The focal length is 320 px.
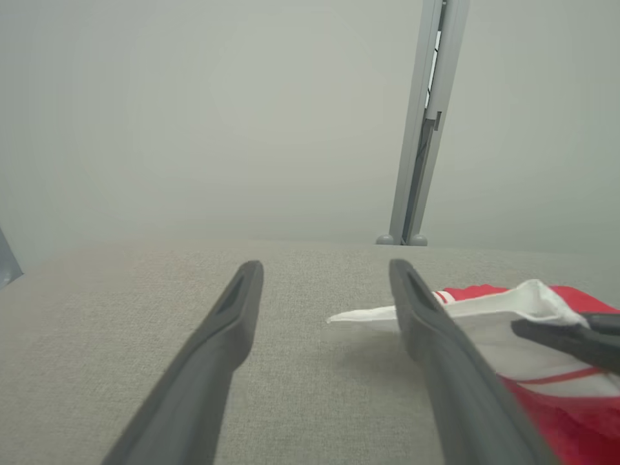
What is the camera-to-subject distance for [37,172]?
73.8 cm

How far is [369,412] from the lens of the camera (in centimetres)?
19.6

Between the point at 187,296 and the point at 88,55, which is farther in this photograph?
the point at 88,55

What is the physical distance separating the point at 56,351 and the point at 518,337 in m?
0.328

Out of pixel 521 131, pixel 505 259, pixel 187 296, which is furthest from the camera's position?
pixel 521 131

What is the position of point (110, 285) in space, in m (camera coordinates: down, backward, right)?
(0.056, -0.336, -0.207)

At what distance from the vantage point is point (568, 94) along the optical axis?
0.554 m

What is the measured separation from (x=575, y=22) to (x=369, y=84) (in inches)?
14.25

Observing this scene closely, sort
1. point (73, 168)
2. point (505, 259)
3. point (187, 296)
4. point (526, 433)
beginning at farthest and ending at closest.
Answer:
point (73, 168) > point (505, 259) > point (187, 296) > point (526, 433)

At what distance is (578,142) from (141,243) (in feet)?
2.604

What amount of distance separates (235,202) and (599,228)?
81.6 centimetres

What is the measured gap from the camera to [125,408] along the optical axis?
0.671ft

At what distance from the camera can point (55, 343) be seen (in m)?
0.260

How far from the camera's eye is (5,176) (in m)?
0.752

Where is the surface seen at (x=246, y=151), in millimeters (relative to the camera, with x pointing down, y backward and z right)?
(-165, -664, -129)

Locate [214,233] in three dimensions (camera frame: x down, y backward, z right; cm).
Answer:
(0.3, -75.7, -22.4)

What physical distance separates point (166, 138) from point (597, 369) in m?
0.732

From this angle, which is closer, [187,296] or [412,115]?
[187,296]

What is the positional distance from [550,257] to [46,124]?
0.948 m

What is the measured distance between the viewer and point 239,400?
8.19 inches

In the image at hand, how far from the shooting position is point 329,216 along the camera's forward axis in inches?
28.07

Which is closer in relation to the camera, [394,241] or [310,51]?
[310,51]

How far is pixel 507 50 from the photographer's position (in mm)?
538
